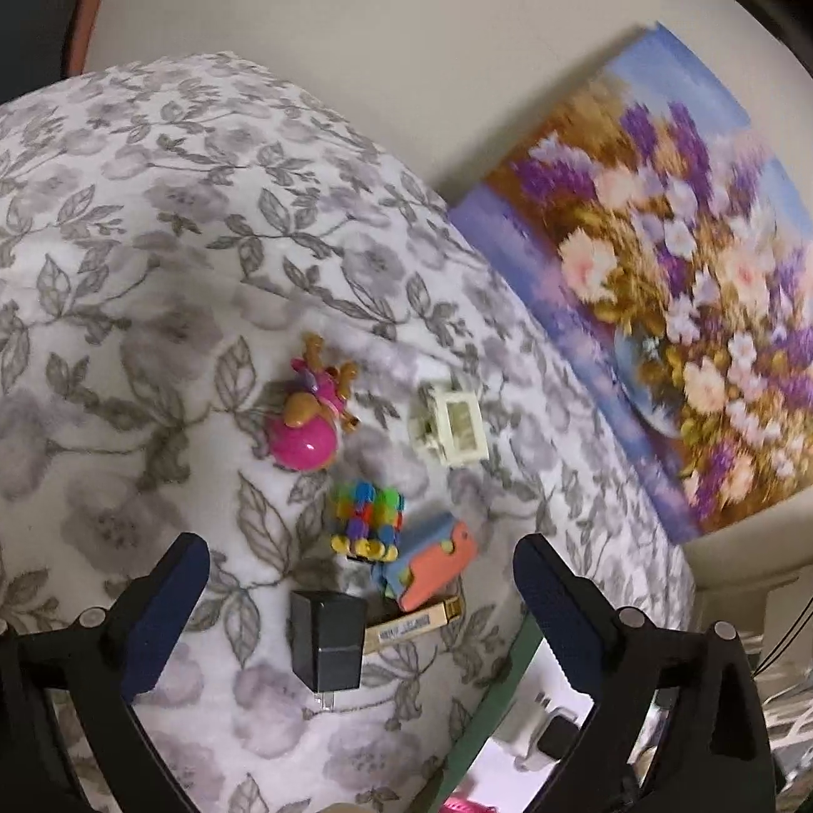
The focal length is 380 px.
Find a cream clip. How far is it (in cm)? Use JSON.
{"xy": [451, 424], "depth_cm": 27.5}
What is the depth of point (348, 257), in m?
0.305
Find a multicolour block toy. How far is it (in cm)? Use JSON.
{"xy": [367, 520], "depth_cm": 20.4}
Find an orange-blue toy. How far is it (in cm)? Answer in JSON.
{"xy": [429, 563], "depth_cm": 22.6}
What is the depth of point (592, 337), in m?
0.382
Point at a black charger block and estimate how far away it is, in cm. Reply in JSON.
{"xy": [328, 638], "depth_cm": 16.6}
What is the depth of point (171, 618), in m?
0.080
